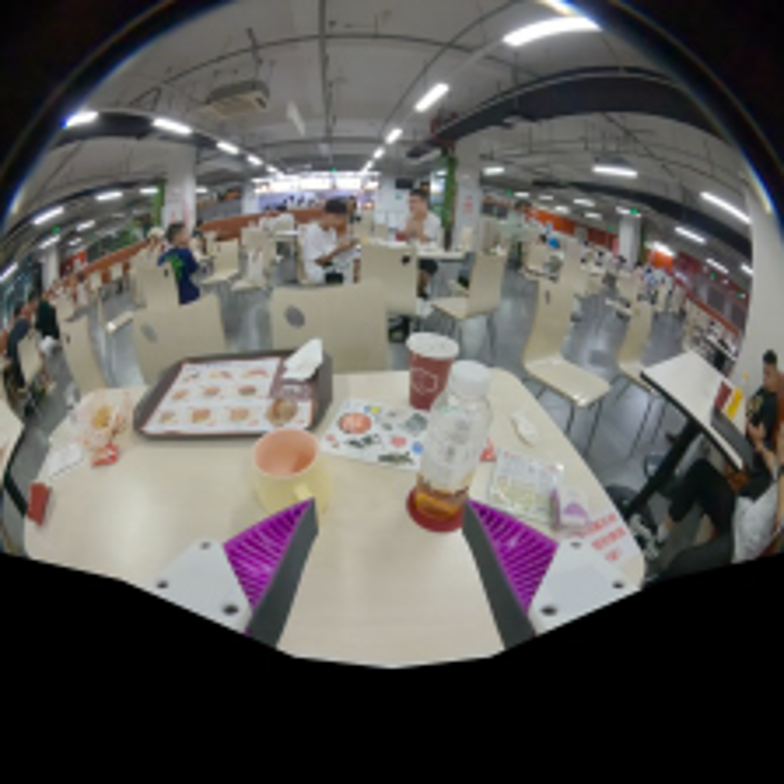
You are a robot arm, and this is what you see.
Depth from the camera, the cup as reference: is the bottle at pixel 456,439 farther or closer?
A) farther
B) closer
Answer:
B) closer
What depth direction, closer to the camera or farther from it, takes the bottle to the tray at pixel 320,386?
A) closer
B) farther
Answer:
B) farther
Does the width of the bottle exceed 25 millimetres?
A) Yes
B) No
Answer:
A) Yes
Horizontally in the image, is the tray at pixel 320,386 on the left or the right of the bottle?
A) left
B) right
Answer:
A) left
